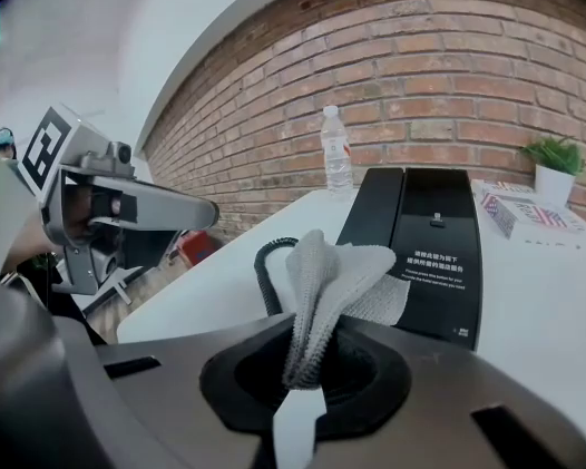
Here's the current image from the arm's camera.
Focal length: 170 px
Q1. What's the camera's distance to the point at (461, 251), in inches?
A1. Approximately 3.5 inches

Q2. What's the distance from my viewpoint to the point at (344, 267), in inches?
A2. Approximately 4.4 inches

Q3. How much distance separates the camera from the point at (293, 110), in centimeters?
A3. Approximately 47.9 centimeters

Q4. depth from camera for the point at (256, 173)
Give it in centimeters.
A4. Approximately 70.5 centimeters

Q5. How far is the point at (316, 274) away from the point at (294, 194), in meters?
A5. Approximately 0.567 meters

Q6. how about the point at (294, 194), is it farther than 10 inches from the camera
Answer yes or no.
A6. Yes

